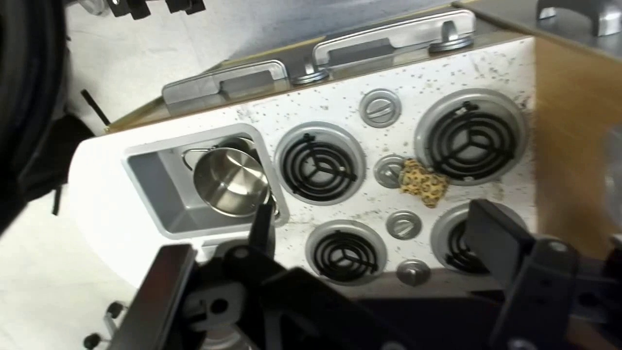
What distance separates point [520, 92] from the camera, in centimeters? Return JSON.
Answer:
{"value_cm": 44}
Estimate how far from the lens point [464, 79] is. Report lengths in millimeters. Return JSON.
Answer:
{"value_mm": 441}
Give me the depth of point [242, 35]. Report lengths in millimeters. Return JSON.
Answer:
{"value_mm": 931}
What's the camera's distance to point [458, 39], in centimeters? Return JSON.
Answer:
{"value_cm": 45}
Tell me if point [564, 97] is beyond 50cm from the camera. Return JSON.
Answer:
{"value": false}
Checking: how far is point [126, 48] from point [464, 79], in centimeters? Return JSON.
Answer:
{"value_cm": 93}
